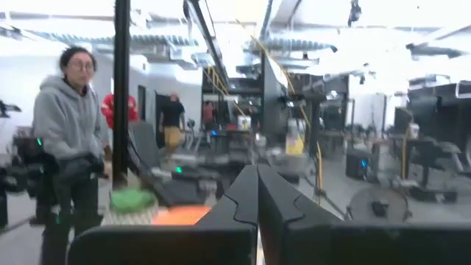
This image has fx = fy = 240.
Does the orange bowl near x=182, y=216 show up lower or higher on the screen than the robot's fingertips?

lower

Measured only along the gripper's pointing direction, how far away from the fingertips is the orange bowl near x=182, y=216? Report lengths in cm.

22.5 centimetres

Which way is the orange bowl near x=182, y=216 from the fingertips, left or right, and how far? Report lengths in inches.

left 3.7 inches

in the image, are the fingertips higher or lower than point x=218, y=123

lower

